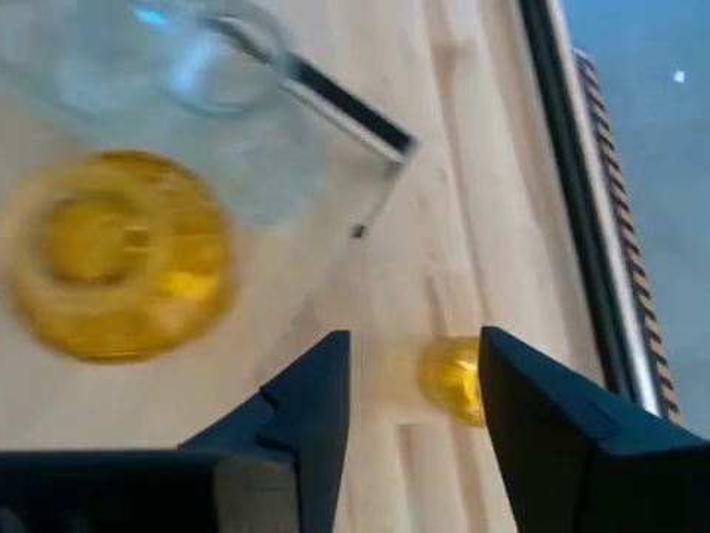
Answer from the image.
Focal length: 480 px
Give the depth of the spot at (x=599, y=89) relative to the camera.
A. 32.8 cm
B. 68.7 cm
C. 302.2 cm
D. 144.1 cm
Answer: D
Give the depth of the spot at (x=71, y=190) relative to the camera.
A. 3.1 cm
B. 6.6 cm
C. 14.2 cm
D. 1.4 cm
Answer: C
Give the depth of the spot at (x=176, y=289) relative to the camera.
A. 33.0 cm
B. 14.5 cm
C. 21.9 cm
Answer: B
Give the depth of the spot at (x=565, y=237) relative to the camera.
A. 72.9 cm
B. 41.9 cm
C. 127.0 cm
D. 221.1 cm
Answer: B
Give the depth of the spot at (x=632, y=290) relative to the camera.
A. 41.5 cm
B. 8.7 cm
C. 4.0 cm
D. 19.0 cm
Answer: A
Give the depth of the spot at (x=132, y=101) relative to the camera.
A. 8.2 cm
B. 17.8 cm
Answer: B
